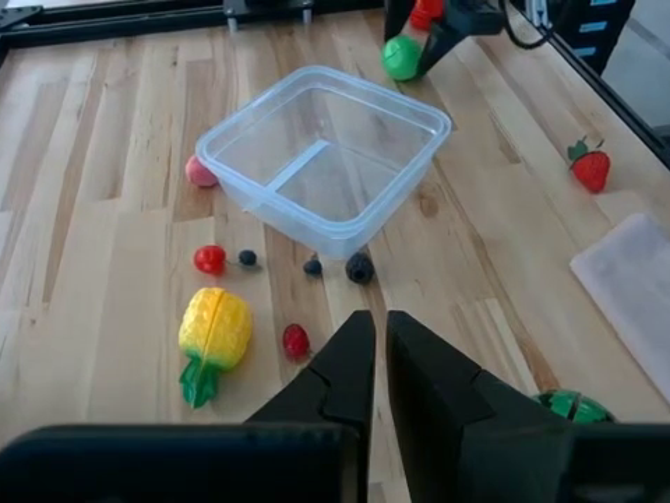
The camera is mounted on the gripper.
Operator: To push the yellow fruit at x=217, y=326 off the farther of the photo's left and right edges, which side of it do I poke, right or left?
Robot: Left.
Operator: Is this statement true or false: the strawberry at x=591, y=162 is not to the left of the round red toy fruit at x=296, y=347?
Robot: True.
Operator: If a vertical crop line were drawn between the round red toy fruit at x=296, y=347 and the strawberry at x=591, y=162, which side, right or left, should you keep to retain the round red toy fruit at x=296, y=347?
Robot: Left.
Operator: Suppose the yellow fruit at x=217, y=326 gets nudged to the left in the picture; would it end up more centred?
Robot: No.
